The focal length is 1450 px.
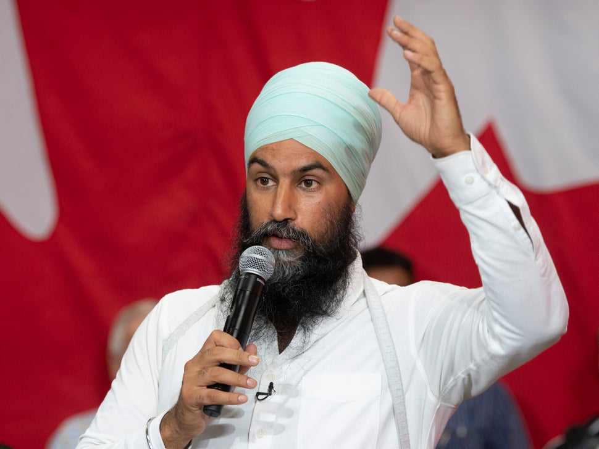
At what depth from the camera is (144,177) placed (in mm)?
8156

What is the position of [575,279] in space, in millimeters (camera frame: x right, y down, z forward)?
(1374, 272, 7195)

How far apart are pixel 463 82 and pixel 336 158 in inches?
125

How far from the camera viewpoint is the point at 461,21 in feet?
25.0

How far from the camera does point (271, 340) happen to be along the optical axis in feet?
14.2

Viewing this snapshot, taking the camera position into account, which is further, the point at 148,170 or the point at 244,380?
the point at 148,170

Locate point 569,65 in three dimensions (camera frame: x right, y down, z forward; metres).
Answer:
(1.35, -0.80, 7.25)

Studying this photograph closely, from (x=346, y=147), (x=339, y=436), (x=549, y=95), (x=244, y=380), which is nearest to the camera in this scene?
(x=244, y=380)

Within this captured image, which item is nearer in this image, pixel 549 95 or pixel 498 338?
pixel 498 338

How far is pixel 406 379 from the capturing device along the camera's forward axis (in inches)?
154

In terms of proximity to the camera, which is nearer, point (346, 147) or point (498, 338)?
point (498, 338)

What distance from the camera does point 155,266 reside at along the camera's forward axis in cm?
816

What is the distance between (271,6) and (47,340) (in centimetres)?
228

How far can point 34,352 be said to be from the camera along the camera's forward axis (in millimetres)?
7695

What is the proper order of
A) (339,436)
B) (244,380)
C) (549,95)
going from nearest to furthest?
(244,380), (339,436), (549,95)

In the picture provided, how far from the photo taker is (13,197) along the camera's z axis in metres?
7.92

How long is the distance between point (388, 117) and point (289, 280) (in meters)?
3.54

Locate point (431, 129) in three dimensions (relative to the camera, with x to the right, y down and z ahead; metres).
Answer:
(0.30, -0.22, 3.33)

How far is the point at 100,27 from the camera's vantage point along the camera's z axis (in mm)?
8031

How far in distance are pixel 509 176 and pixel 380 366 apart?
377cm

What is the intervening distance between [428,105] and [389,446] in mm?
949

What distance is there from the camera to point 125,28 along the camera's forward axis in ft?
26.6

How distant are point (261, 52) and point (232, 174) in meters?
0.71
